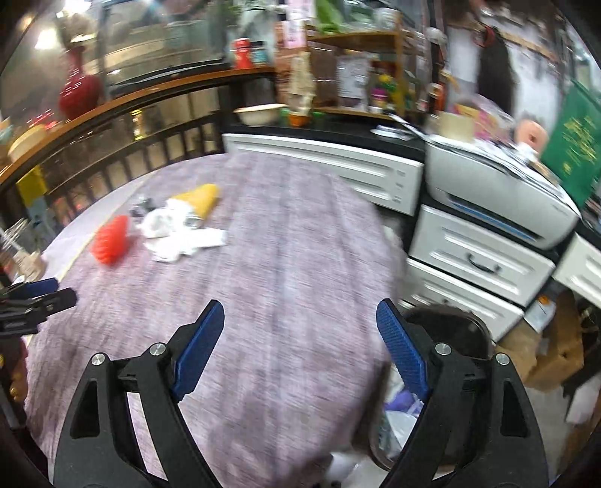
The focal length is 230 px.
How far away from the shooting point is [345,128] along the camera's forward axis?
2.038 feet

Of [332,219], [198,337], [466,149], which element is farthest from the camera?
[466,149]

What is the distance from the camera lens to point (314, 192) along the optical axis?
1.240ft

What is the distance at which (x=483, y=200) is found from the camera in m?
0.38

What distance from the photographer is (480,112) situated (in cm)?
39.8

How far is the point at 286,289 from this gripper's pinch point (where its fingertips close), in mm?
96

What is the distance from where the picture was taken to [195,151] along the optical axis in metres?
1.38

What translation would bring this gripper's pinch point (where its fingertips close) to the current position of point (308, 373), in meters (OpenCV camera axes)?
(0.004, 0.062, 0.026)

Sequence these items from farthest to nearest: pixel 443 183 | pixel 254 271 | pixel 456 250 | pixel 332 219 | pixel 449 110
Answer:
1. pixel 449 110
2. pixel 456 250
3. pixel 443 183
4. pixel 332 219
5. pixel 254 271

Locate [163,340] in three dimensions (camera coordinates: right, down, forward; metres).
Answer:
(-0.132, 0.093, 0.176)

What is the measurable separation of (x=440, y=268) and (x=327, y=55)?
0.84m

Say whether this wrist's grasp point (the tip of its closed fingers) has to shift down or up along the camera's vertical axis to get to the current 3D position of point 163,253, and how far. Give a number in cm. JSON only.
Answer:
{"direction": "up", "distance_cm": 2.3}

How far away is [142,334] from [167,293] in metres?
0.06

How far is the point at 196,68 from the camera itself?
0.69m

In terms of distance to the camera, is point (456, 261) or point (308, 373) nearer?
point (308, 373)

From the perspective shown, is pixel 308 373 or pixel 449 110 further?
pixel 449 110

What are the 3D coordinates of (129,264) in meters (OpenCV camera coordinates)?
(-0.246, 0.031, 0.263)

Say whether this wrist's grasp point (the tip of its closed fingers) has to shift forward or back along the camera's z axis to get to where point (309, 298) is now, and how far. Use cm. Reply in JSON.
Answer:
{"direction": "forward", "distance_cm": 8.3}

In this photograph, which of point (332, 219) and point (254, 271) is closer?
point (254, 271)

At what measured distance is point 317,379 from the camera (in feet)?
0.50

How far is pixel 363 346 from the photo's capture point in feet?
0.56

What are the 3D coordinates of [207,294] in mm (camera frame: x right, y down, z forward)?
(-98, 53, 222)

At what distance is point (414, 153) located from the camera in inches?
18.56

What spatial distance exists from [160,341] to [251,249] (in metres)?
0.15

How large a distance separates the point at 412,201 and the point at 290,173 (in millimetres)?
315

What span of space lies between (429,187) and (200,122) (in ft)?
4.73

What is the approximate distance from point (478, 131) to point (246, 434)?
2.386ft
